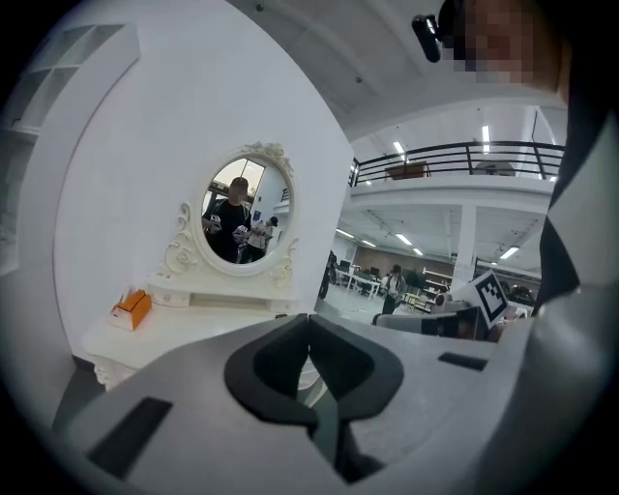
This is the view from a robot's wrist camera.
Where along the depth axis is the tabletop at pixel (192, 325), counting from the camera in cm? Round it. 42
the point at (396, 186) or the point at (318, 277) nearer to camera point at (318, 277)
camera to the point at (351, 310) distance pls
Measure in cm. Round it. 390
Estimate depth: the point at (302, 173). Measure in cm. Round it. 82
